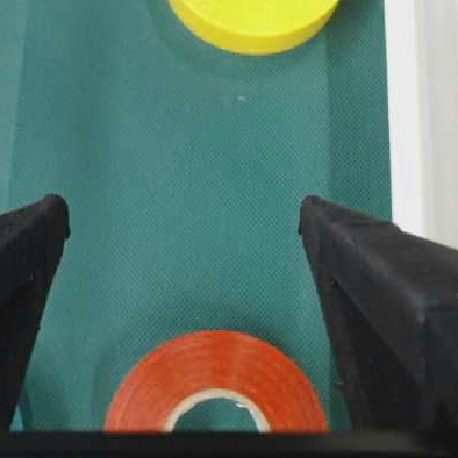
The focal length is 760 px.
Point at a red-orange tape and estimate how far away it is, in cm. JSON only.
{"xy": [200, 365], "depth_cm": 25.1}
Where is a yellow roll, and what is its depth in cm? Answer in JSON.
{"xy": [242, 16], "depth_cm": 27.9}
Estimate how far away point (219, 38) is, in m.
0.286
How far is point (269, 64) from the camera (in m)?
0.293
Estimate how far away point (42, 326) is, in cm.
26.9
